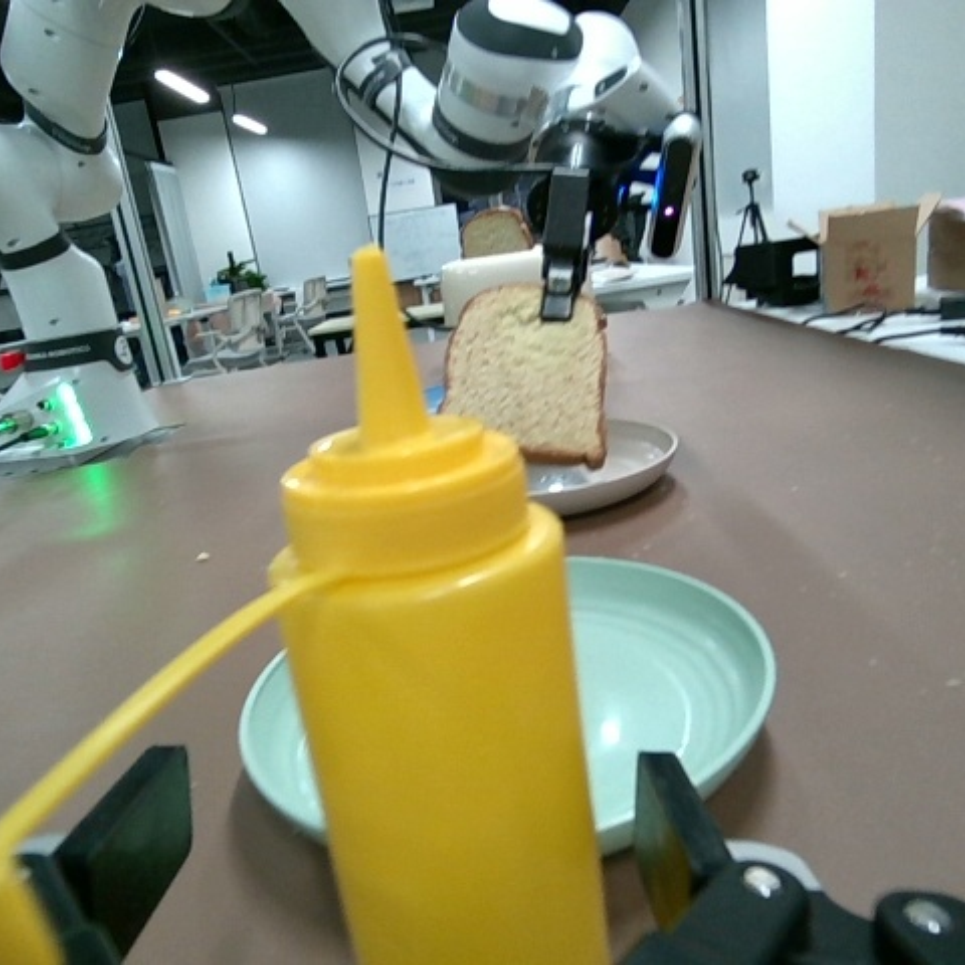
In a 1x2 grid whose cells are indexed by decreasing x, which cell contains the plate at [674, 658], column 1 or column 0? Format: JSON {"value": "column 0"}
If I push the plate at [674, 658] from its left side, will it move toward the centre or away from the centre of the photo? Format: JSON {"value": "away from the centre"}
